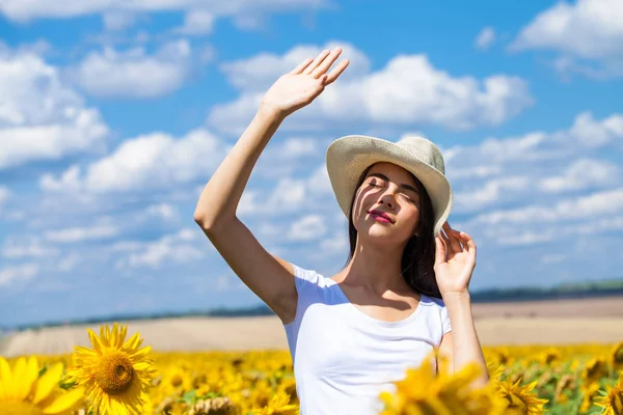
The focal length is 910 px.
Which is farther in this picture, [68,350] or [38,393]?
[68,350]

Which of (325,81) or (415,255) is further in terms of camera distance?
(415,255)

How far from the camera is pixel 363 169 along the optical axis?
3.52m

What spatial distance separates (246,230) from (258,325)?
158 ft

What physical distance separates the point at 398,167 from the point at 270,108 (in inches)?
30.2

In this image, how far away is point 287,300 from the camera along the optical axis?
3.23m

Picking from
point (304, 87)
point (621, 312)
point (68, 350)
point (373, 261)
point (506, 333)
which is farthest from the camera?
point (621, 312)

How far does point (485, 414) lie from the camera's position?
124 cm

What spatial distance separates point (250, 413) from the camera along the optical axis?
4168mm

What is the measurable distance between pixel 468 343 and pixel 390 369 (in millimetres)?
493

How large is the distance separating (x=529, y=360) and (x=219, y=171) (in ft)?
18.5

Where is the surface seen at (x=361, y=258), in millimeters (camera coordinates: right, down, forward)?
(187, 191, 3395)

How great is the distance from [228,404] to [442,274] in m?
1.42

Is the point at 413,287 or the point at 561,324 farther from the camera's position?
the point at 561,324

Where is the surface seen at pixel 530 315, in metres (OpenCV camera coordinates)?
(12.46, 6.19, 52.03)

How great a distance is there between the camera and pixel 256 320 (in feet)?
200

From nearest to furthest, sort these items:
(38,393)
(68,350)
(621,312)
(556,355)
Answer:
(38,393)
(556,355)
(68,350)
(621,312)

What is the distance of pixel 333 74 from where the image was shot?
293 centimetres

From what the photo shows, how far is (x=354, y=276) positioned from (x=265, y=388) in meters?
1.62

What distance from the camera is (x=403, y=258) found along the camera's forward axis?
11.7 feet

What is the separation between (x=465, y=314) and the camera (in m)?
2.70

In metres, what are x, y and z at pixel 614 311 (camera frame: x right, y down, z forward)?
(18.68, 6.44, 56.34)

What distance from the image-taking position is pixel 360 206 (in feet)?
10.7
